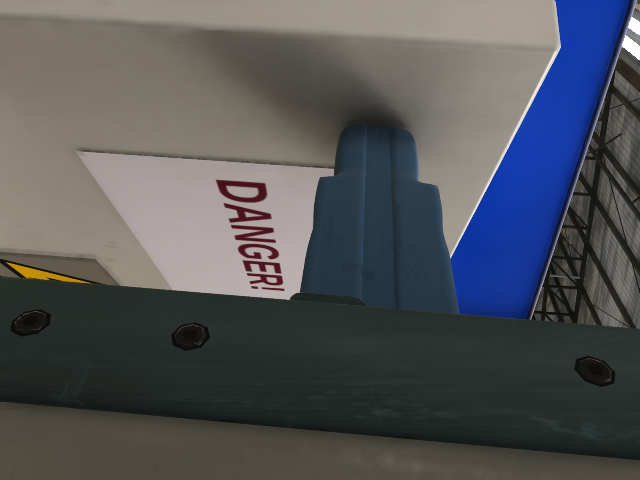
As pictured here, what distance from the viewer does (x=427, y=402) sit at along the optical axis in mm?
66

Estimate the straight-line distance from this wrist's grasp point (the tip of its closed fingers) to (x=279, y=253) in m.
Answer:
0.090

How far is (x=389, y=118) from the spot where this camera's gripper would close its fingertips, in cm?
1.3

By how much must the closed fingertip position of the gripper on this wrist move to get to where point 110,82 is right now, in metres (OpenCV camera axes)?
(-0.069, -0.018, -0.013)

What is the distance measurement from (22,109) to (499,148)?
13.5 cm

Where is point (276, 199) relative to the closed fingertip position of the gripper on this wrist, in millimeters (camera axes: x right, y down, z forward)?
(-30, 9, 36)

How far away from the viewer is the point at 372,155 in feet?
0.465

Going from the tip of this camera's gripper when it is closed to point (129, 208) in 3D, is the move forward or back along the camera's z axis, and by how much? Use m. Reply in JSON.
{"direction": "forward", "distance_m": 0.052}

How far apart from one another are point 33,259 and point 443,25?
225 millimetres

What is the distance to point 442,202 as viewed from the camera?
19.1 centimetres

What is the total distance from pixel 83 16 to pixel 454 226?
13.5 centimetres

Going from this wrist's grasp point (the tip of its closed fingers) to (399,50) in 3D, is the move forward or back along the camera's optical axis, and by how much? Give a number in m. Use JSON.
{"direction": "back", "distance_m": 0.032}

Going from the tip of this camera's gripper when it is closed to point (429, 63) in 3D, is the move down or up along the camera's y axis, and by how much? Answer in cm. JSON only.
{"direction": "up", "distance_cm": 1.8}

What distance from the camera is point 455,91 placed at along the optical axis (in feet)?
0.461

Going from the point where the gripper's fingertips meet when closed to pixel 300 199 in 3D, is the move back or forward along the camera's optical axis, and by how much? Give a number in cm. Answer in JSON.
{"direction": "forward", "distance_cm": 3.5}

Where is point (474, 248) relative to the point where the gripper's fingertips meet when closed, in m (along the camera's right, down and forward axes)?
(0.160, 0.033, 0.491)

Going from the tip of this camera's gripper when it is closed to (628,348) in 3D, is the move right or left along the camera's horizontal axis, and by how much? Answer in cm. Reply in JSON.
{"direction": "right", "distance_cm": 2.4}

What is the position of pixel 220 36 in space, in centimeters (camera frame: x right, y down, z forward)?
(-2.3, -4.6, 13.0)

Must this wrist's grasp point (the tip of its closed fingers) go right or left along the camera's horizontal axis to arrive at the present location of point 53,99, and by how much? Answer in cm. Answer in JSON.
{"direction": "left", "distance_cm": 8.8}

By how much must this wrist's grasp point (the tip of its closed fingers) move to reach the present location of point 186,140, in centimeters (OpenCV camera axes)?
(-5.5, -0.6, 0.9)
